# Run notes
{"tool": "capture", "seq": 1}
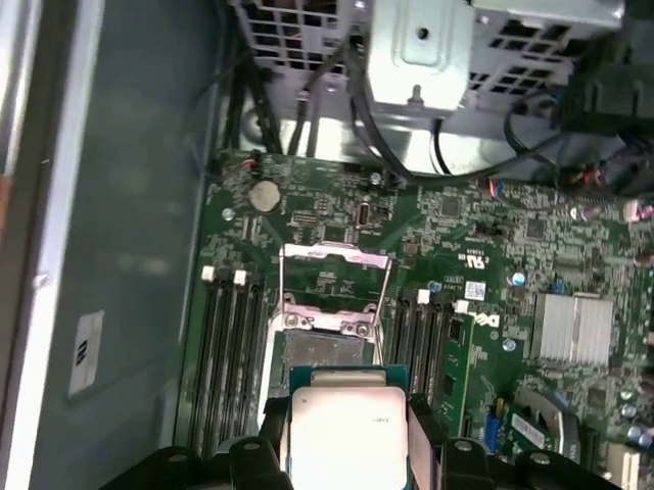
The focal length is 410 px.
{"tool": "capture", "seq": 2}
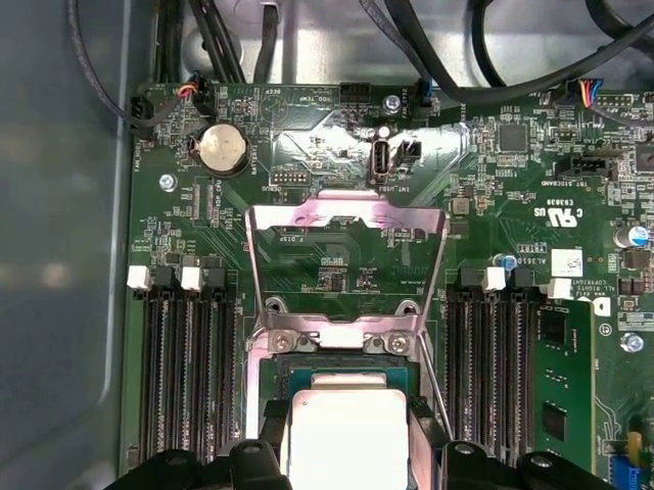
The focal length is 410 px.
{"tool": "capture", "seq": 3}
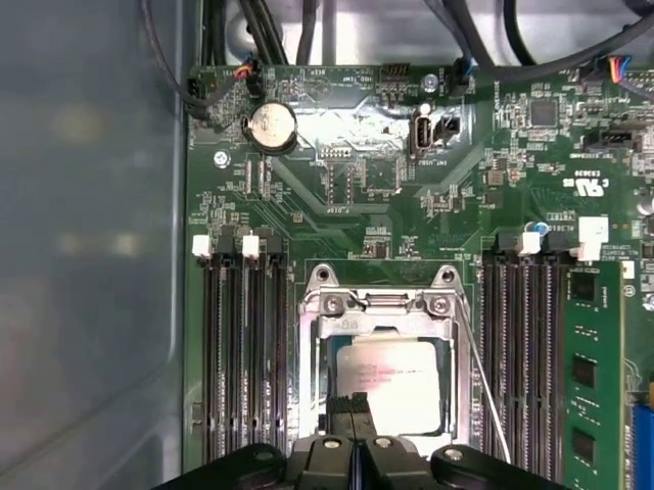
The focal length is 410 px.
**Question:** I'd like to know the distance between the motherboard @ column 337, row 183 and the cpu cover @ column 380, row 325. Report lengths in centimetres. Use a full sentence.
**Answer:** The motherboard @ column 337, row 183 and the cpu cover @ column 380, row 325 are 6.6 centimeters apart.

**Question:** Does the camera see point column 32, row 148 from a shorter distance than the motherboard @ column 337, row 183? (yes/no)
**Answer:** yes

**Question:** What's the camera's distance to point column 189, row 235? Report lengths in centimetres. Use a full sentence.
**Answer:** The camera is separated from point column 189, row 235 by 18.3 centimeters.

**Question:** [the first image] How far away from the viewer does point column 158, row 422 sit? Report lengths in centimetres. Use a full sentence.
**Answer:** Relative to the camera, point column 158, row 422 sits at a depth of 24.8 centimeters.

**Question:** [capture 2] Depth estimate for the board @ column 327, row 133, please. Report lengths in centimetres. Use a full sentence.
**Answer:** The camera is separated from the board @ column 327, row 133 by 17.2 centimeters.

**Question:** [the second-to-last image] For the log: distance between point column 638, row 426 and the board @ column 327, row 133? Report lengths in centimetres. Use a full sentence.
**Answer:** The board @ column 327, row 133 lies at a distance from point column 638, row 426 of about 17.6 centimeters.

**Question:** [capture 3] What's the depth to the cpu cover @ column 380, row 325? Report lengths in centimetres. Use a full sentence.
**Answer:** The cpu cover @ column 380, row 325 sits 17.5 centimeters from the camera.

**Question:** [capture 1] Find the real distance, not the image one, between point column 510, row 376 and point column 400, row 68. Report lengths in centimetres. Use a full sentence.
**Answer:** Point column 400, row 68 lies at a distance from point column 510, row 376 of about 20.3 centimeters.

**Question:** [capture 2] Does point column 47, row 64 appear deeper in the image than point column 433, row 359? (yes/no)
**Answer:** no

